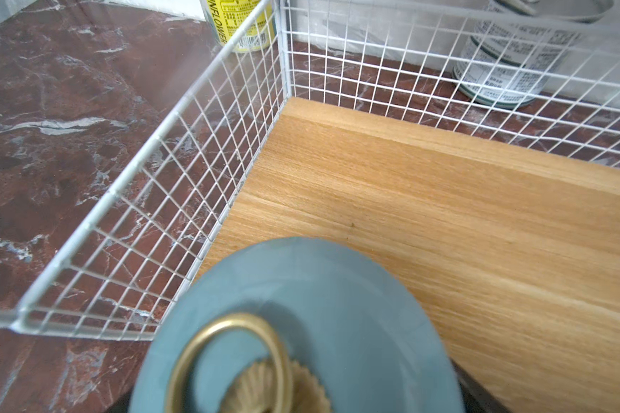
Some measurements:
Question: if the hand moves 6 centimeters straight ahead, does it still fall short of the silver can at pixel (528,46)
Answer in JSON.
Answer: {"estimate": true}

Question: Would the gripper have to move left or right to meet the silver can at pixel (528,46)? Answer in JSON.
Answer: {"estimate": "right"}

